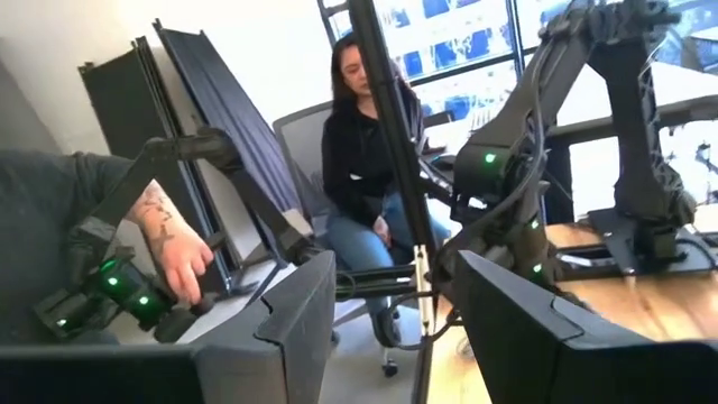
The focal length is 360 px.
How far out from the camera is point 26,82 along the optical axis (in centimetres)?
273.9

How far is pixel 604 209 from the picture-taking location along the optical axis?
73.3 centimetres

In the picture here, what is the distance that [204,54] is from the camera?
283.6 centimetres

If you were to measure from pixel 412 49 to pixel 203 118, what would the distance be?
194.3 cm

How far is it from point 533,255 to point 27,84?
12.293ft

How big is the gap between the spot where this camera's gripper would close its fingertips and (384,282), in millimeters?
658

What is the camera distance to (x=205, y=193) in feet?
8.674

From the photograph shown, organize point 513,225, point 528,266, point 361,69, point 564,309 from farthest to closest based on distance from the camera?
point 361,69 > point 528,266 > point 513,225 > point 564,309

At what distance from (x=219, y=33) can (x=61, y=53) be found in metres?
1.144

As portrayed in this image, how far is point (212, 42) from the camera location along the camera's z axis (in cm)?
305.5

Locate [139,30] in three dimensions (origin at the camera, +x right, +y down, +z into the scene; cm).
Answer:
(-173.0, -131.5, 275.4)

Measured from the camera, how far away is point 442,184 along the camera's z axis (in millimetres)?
608

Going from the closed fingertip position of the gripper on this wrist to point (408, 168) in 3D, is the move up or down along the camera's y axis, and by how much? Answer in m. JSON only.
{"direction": "up", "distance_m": 0.074}

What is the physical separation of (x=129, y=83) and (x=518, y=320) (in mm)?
3135

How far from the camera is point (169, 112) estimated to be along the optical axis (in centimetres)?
258.0

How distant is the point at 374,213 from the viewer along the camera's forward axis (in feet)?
4.777

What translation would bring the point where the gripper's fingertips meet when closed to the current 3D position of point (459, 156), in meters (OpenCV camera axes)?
(0.085, -0.066, 0.264)

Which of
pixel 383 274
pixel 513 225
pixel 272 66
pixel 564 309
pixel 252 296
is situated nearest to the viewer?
pixel 564 309

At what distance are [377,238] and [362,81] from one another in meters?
0.617

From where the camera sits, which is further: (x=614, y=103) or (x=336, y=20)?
(x=336, y=20)

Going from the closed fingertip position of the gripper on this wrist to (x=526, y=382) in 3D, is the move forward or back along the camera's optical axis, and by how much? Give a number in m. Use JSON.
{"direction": "back", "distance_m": 0.041}

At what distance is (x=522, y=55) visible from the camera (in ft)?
10.535

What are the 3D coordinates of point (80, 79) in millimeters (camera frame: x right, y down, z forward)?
(-2180, -943, 2745)

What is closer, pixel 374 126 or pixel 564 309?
pixel 564 309

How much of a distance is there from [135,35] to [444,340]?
127.93 inches

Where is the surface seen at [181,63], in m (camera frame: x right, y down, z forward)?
(-1.280, -0.966, 2.502)
